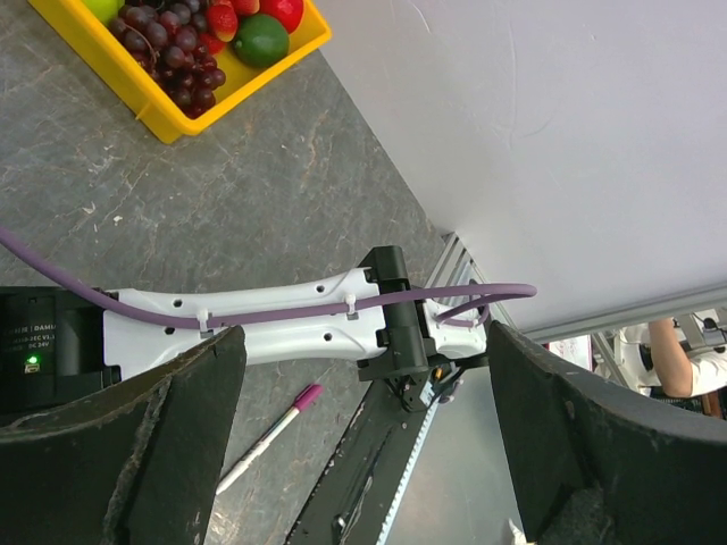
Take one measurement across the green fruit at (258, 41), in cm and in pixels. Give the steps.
Physical size ≈ 7.4 cm
Edge pixels: (236, 55), (283, 27)
Apparent size = sqrt((283 - 236)^2 + (55 - 27)^2) = 55 px
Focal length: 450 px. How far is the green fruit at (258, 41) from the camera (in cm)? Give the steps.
Distance = focal length * physical size / apparent size = 450 * 7.4 / 55 = 60.5 cm
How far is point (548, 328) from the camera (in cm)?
96.4
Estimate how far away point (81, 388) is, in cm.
24.8
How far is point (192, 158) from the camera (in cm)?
51.2
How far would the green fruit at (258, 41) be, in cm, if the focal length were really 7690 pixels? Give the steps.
Distance = focal length * physical size / apparent size = 7690 * 7.4 / 55 = 1034.7 cm
